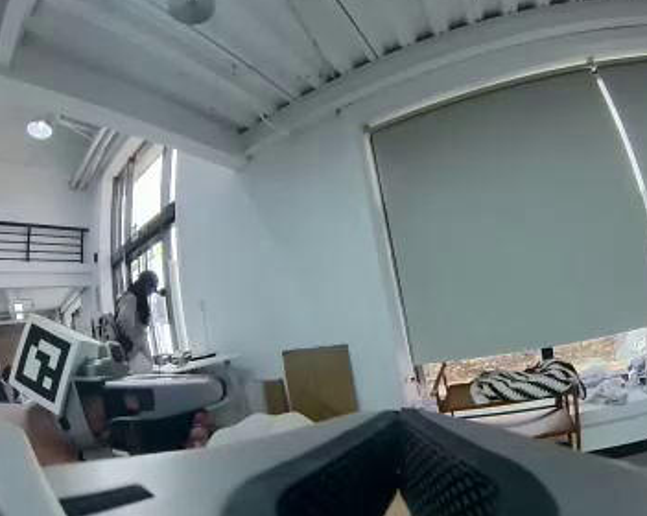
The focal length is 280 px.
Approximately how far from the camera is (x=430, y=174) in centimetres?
178.1

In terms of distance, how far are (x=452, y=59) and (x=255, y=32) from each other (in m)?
1.249

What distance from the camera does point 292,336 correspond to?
2163mm

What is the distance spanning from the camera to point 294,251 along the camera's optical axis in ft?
7.194

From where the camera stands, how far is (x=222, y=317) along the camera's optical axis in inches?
106.05

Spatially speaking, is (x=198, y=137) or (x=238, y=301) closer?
(x=198, y=137)

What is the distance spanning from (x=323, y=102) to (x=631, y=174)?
2172mm

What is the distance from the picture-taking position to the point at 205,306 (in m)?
2.865

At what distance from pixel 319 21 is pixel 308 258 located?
5.169ft

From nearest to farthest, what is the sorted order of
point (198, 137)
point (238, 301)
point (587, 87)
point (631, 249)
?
point (631, 249) < point (587, 87) < point (198, 137) < point (238, 301)

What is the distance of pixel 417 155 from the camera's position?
184.3 cm

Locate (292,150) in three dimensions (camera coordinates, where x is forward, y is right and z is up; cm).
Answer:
(228.6, -27.9, 88.0)

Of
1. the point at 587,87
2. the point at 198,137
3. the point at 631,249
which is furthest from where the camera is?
the point at 198,137

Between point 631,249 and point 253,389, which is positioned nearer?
point 631,249

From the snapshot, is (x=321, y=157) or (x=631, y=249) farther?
(x=321, y=157)

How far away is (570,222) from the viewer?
1.227 m

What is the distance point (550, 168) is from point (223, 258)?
2760mm

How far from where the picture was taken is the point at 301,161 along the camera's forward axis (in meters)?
2.216

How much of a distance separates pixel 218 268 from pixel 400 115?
6.943 ft

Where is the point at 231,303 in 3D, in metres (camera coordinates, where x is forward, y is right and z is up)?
(2.615, -0.860, -0.406)

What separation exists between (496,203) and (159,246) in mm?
4510

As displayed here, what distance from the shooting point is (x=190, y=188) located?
10.397 ft

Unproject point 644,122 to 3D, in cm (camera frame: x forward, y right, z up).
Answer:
(91.5, 191.9, 94.3)
